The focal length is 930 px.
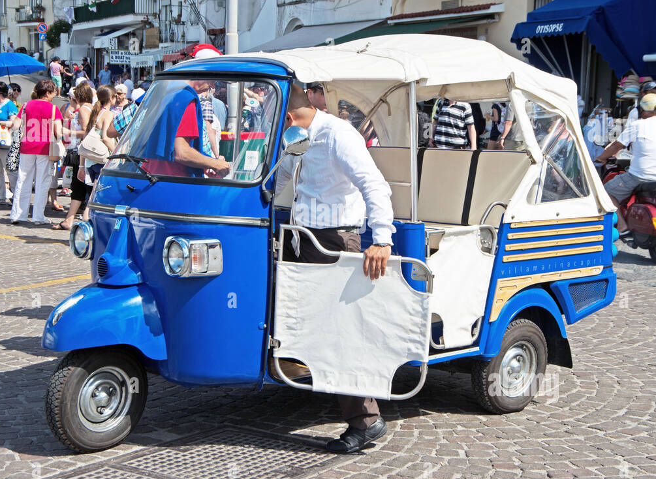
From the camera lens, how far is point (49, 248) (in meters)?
11.1

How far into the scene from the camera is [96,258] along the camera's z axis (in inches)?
202

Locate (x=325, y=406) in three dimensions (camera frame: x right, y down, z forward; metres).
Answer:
(-0.02, 1.01, 5.61)

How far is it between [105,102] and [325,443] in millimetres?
6997

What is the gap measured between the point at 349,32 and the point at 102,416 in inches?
914

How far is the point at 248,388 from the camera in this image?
5116mm

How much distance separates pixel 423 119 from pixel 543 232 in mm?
4999

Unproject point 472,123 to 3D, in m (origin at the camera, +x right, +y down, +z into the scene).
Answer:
(1.89, -1.51, 12.21)

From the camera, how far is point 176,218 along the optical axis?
4652 mm

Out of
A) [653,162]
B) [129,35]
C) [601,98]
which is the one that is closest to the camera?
[653,162]

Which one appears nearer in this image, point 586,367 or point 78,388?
point 78,388

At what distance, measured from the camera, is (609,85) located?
20.6 metres

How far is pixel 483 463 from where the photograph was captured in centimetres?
468

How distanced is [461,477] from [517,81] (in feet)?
7.81

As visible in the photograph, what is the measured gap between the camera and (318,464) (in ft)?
15.1

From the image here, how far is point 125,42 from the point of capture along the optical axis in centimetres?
4814

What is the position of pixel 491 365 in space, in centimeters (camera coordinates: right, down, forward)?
(94, 72, 534)

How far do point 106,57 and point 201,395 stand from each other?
4824 centimetres

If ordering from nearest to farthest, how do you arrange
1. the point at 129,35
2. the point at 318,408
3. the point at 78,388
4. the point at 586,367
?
the point at 78,388
the point at 318,408
the point at 586,367
the point at 129,35

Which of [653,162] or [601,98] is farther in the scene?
[601,98]

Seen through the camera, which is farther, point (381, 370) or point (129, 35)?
point (129, 35)

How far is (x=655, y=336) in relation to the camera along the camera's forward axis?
756cm

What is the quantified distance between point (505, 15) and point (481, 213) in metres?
18.1
